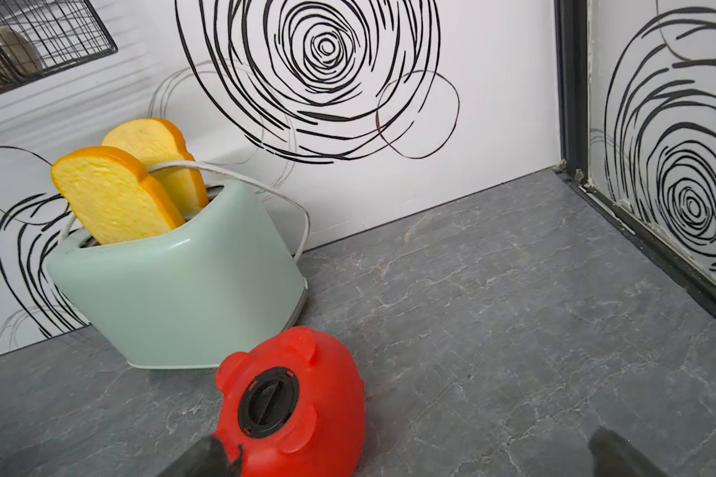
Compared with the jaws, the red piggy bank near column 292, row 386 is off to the left.
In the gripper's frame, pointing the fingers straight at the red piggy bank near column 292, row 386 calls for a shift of 8.0 centimeters to the left and 10.8 centimeters down.
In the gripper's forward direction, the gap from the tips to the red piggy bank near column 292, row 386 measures 12.0 centimeters.
